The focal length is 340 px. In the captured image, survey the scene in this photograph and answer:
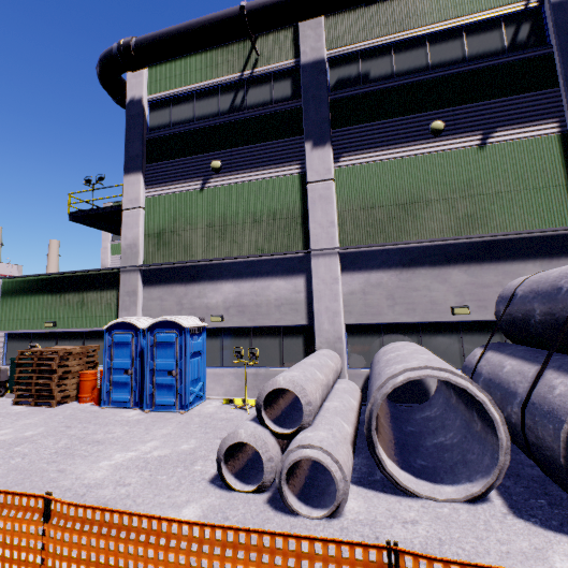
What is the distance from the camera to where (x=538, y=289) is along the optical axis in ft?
24.6

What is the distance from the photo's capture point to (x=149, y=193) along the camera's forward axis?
14.2m

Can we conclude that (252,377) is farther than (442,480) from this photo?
Yes

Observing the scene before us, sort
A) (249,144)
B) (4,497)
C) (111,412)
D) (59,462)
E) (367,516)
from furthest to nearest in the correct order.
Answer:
(249,144) > (111,412) > (59,462) > (367,516) > (4,497)

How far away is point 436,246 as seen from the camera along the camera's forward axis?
11.2m

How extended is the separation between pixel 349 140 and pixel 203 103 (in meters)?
6.56

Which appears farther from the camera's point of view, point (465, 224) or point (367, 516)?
point (465, 224)

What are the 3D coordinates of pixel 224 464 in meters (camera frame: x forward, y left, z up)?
(6.03, 1.03, -3.06)

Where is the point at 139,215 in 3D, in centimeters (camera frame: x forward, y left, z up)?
(1397, 610, 291)

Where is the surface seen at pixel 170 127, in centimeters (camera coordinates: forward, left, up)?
(1437, 499, 687)

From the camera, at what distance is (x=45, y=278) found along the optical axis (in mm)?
15234

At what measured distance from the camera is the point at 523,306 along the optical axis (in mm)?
8016

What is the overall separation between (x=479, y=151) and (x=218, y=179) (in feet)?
30.1

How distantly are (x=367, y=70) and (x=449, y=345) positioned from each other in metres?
10.1

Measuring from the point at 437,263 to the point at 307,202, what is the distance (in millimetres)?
4753

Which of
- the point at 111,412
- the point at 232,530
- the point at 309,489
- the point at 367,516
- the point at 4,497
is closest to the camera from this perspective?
the point at 232,530

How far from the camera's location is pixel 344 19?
497 inches

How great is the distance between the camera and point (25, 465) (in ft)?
23.0

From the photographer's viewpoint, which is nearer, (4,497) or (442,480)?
(4,497)

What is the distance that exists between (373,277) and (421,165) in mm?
4081

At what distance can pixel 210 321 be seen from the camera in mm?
12788

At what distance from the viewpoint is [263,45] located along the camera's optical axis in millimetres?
13407

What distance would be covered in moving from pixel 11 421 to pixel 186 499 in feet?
26.6
